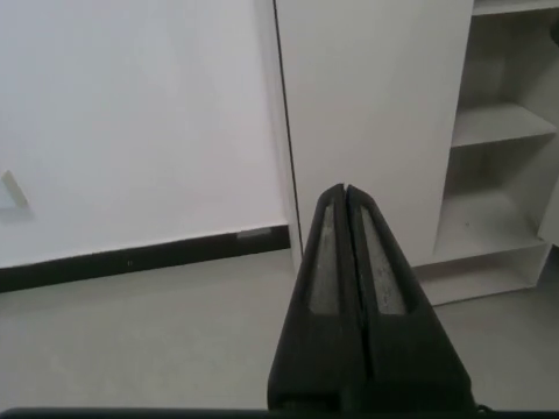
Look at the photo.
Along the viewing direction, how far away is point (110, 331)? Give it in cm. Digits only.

67.9

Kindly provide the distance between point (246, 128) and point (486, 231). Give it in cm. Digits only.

44.4

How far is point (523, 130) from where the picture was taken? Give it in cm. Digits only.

53.4

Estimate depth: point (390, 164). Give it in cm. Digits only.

47.1

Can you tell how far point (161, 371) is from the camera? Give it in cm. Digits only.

61.1

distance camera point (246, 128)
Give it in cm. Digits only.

64.9

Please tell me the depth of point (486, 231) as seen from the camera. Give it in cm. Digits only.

61.7

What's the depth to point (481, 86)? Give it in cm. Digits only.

64.5

